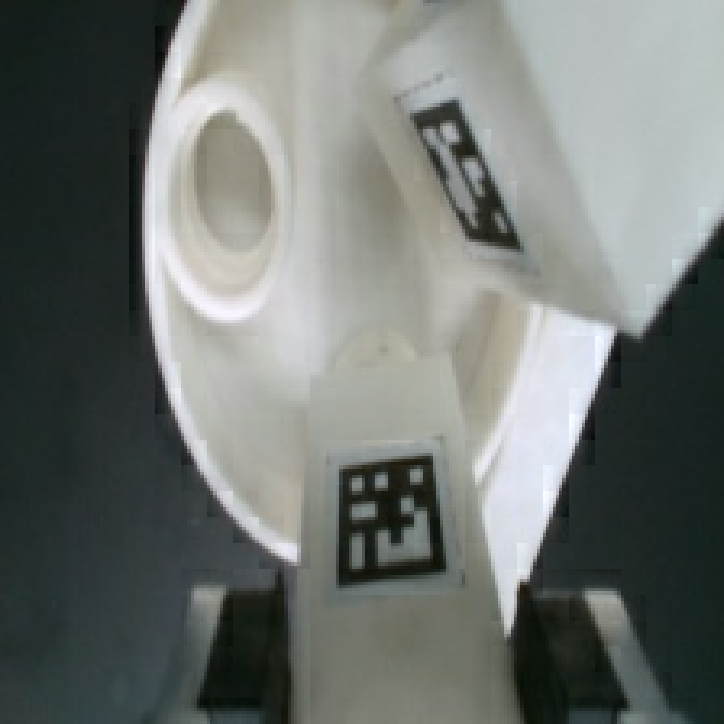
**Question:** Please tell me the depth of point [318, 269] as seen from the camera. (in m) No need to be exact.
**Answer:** ~0.15 meters

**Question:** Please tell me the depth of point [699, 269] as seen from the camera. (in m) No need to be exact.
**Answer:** ~0.17 meters

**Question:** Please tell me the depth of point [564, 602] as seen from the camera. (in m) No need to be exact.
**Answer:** ~0.07 meters

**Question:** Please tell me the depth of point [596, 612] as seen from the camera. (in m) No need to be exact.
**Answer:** ~0.07 meters

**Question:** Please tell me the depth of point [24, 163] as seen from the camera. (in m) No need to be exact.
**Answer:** ~0.14 meters

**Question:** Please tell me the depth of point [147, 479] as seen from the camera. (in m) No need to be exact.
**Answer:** ~0.16 meters

